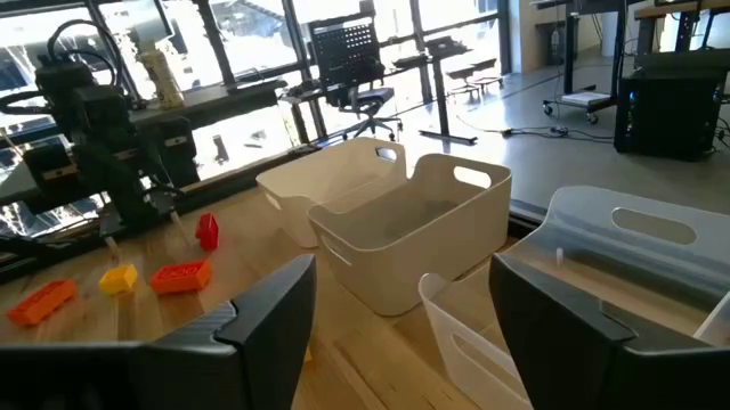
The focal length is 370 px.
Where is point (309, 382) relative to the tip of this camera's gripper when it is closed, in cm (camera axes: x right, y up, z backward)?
(-6.1, -12.4, -18.8)

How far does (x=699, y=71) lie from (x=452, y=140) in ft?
5.51

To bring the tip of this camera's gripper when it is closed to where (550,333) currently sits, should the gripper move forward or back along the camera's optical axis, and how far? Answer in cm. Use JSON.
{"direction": "back", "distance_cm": 3.3}

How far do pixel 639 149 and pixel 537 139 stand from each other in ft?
2.35

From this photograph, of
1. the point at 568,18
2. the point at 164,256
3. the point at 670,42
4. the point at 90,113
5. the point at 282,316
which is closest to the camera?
the point at 282,316

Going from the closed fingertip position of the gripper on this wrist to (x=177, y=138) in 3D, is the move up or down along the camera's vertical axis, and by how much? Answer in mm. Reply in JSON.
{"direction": "up", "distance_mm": 117}

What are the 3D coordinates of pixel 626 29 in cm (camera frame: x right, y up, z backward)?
(202.3, 141.1, -290.3)

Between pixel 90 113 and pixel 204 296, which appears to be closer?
pixel 204 296

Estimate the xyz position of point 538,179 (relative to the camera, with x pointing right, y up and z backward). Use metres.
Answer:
(1.071, 0.173, -2.363)

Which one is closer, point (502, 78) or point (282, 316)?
point (282, 316)

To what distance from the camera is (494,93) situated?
4295 millimetres

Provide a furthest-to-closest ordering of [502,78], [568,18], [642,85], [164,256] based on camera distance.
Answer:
1. [502,78]
2. [568,18]
3. [642,85]
4. [164,256]

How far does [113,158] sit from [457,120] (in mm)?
3535

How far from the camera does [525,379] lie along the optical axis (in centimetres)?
8.6

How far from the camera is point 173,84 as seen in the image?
1141 millimetres

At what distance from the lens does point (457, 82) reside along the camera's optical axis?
163.98 inches

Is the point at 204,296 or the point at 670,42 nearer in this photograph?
the point at 204,296

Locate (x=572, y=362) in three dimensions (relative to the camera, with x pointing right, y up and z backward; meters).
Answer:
(0.038, -0.030, -0.070)

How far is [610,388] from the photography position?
0.06m

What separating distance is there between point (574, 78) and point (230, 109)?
384.6 centimetres

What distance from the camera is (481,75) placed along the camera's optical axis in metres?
4.36

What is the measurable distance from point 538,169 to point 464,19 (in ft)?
7.92

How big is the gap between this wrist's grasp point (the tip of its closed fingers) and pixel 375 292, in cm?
23.3

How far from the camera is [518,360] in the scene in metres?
0.09

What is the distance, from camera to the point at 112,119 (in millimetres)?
492

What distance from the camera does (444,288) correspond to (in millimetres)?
361

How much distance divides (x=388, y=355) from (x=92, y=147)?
0.45m
